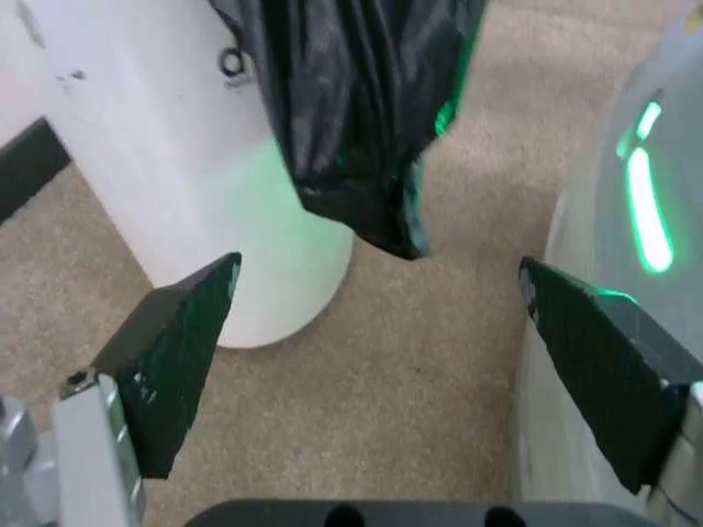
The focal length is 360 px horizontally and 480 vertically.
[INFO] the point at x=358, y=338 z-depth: 0.34 m.
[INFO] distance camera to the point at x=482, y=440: 0.30 m.
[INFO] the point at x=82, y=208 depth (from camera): 0.42 m.
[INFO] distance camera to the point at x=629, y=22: 0.68 m.
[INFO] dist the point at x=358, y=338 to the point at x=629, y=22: 0.75 m.
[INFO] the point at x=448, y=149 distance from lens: 0.48 m.
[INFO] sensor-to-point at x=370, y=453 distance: 0.29 m.
